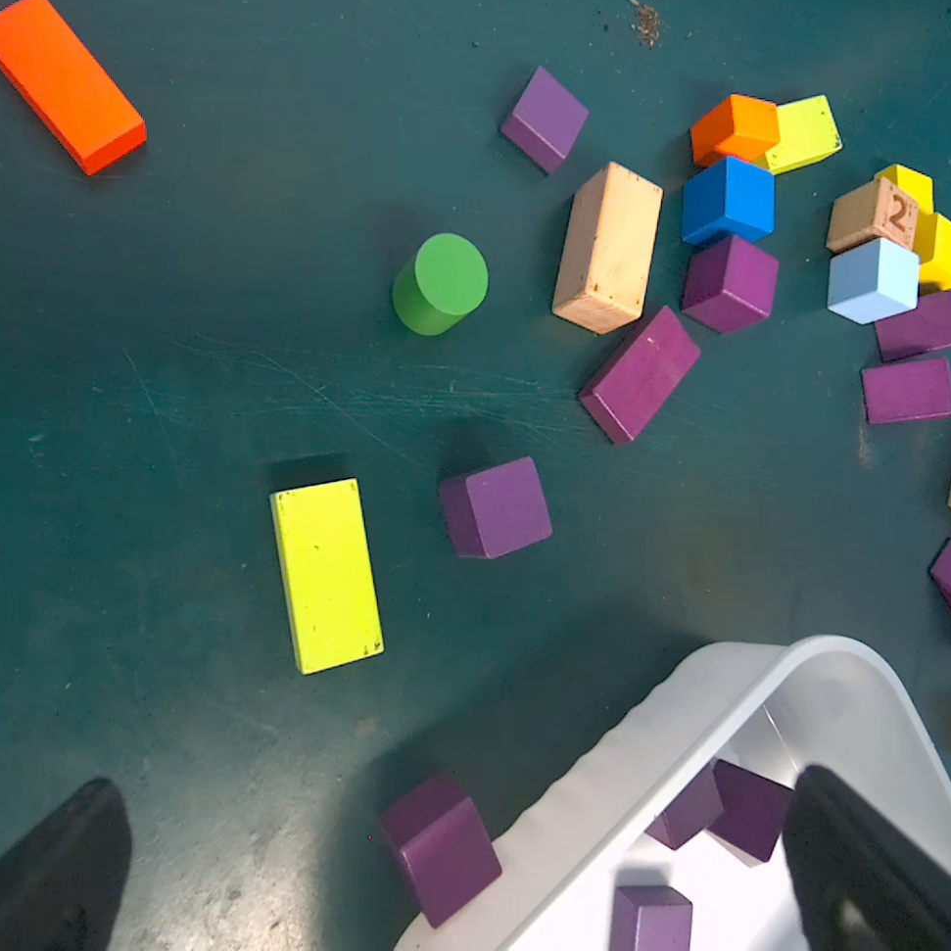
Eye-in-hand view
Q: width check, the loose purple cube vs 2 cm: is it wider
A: yep
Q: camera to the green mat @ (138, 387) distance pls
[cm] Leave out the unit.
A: 23
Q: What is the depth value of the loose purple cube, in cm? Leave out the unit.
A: 24
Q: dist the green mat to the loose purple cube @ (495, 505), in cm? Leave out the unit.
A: 13
